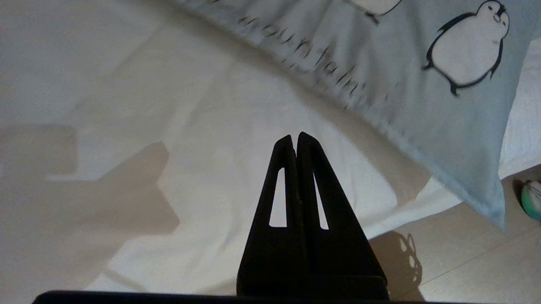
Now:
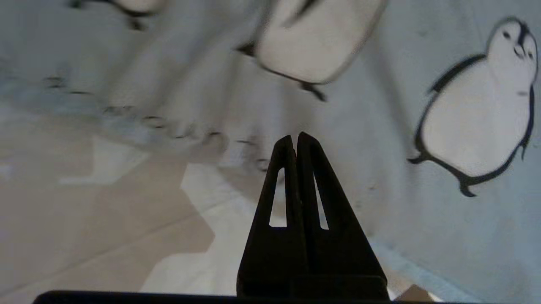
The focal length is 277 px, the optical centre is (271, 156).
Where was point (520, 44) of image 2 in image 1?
[498, 15]
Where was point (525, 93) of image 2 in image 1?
[497, 43]
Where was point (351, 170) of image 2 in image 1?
[382, 68]
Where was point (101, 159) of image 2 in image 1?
[214, 58]
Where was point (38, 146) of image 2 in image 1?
[177, 41]
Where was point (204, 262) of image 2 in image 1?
[272, 131]
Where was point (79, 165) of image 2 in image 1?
[200, 58]
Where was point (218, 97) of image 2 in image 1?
[311, 14]
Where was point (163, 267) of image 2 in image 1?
[246, 126]
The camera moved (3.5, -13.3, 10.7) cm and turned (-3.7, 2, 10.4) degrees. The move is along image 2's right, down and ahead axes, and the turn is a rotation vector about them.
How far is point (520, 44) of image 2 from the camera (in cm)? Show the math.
Match in image 1: (498, 15)
Lens distortion: small
With the camera's turn undone = (498, 15) rotated by (3.7, -2, -10.4) degrees = (460, -43)
Disparity in y = -43 - 44 = -87 px
Pixels from centre = -43 - 156 = -199 px
Depth = (focal length * move down - pixels from centre * move ahead) / disparity = (277 * (-13.3) - (-199) * 10.7) / (-87) = (-3684.1 - (-2129.3)) / (-87) = -1554.8 / (-87) = 17.9 cm
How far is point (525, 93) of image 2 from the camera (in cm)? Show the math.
Match in image 1: (497, 43)
Lens distortion: small
With the camera's turn undone = (497, 43) rotated by (3.7, -2, -10.4) degrees = (463, -14)
Disparity in y = -14 - 93 = -107 px
Pixels from centre = -14 - 156 = -170 px
Depth = (focal length * move down - pixels from centre * move ahead) / disparity = (277 * (-13.3) - (-170) * 10.7) / (-107) = (-3684.1 - (-1819)) / (-107) = -1865.1 / (-107) = 17.4 cm
